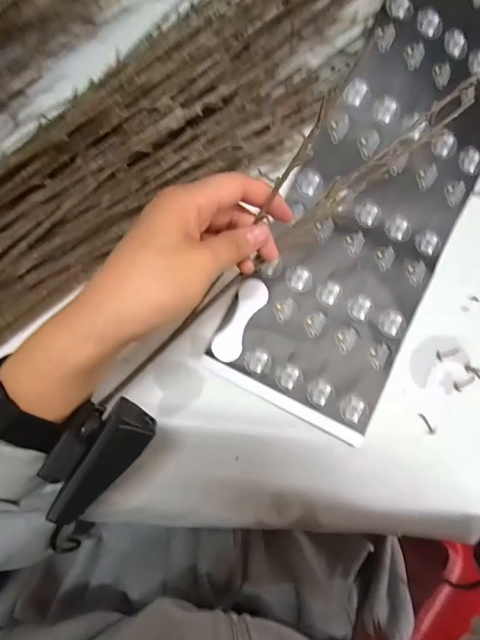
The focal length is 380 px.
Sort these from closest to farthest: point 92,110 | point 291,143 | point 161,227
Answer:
point 161,227 < point 92,110 < point 291,143

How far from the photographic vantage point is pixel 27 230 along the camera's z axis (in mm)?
312

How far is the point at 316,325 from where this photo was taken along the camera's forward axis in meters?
0.322

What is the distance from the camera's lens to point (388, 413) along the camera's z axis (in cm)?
31.3

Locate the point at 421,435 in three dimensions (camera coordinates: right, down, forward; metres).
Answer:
(0.150, 0.095, 0.311)

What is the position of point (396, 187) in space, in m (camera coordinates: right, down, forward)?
(0.138, -0.116, 0.331)

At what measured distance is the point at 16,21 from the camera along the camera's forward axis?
0.330 m

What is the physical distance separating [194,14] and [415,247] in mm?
266

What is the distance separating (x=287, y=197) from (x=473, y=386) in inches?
8.79

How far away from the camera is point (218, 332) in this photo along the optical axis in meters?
0.325

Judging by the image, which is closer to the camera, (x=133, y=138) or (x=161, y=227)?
(x=161, y=227)

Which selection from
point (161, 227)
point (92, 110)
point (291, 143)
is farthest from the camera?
point (291, 143)

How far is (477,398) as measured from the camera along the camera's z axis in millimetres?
312

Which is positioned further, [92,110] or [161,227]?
[92,110]

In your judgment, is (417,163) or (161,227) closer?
(161,227)

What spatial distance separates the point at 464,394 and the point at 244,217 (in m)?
0.233

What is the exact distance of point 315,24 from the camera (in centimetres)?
35.5

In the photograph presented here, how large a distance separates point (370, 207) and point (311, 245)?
0.206 ft

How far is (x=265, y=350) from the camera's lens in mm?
324

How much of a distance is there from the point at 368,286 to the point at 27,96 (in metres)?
0.366

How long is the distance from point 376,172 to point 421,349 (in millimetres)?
155

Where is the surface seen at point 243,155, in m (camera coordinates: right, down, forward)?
(0.003, -0.139, 0.319)

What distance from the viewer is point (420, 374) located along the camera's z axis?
31.9 centimetres
